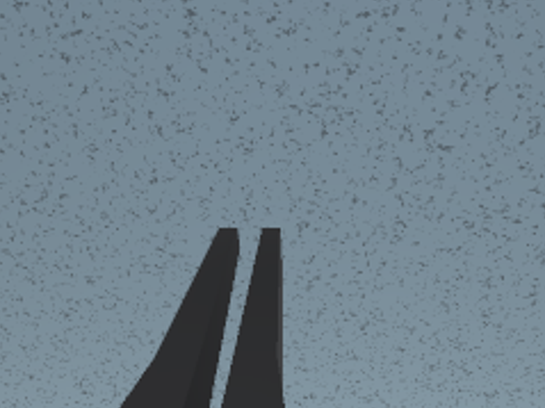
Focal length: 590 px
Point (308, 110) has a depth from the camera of 21.1 cm.
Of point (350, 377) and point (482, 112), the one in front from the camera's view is point (482, 112).
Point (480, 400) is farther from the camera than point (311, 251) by 6.0 cm.
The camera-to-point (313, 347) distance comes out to 30.3 cm.
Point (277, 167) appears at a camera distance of 23.0 cm.
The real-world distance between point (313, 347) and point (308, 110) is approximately 13.9 cm.
